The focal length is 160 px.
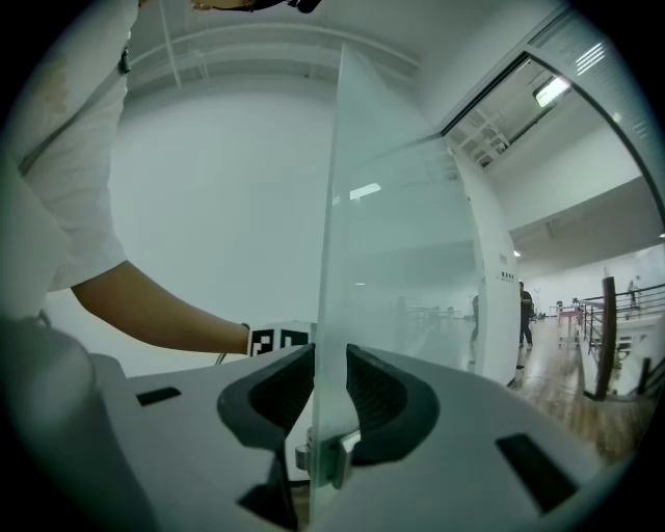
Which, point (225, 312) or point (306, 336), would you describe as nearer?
point (306, 336)

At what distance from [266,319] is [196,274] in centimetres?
37.1

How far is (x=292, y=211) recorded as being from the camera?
0.73 metres

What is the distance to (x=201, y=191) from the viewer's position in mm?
624

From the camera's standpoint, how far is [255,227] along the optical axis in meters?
0.67

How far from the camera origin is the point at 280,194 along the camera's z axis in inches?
28.64

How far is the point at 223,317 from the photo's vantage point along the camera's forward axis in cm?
56.8

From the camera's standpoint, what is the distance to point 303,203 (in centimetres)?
75.1

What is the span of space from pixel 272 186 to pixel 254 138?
1.409 ft

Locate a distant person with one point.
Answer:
(525, 313)

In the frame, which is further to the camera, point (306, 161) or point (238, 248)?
point (306, 161)

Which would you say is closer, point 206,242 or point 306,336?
point 306,336

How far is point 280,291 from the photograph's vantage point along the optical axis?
646mm

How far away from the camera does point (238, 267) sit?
2.042 ft

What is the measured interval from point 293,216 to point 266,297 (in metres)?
0.40

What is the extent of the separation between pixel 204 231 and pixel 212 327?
0.65 m

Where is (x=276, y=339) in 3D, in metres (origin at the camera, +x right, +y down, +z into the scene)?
(-0.068, 0.089, 0.178)

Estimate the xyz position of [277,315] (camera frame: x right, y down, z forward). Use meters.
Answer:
(-0.227, 0.203, 0.624)
